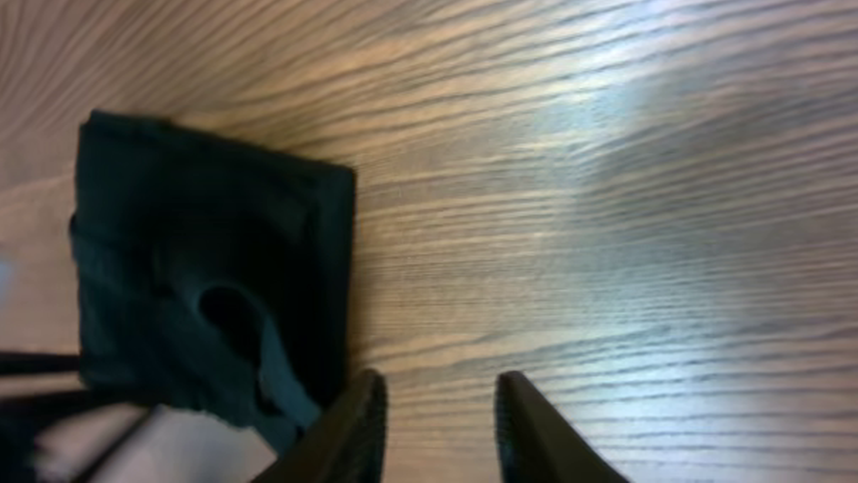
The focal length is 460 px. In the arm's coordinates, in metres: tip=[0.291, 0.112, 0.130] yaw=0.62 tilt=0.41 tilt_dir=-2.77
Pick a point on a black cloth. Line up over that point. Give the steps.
Black cloth: pixel (210, 222)
Where the gripper would land: (557, 210)
Gap right in the picture ≈ -0.201 m
Gap up in the picture ≈ -0.026 m
Picture right, in the arm's axes = (cos(yaw), sin(yaw)) = (cos(0.62), sin(0.62)) = (0.814, 0.581)
Picture up, in the arm's axes = (-sin(yaw), cos(yaw)) = (-0.581, 0.814)
Move = gap right * picture right + gap up * picture up = -0.201 * (0.814, 0.581) + (-0.026) * (-0.581, 0.814) = (-0.149, -0.138) m
Goal = tip + move = (0.291, 0.112) + (-0.149, -0.138) = (0.142, -0.026) m
Distance to move = sqrt((-0.149)^2 + (-0.138)^2) = 0.203 m
Lined up before moving (within 0.02 m)? 0.203 >= 0.02, so no
